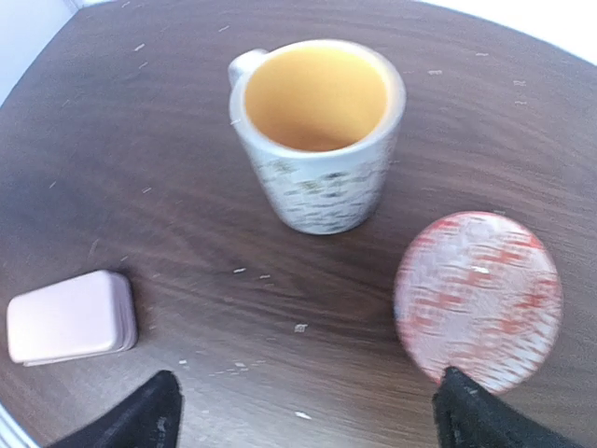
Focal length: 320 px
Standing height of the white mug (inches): 4.7
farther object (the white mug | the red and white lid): white mug
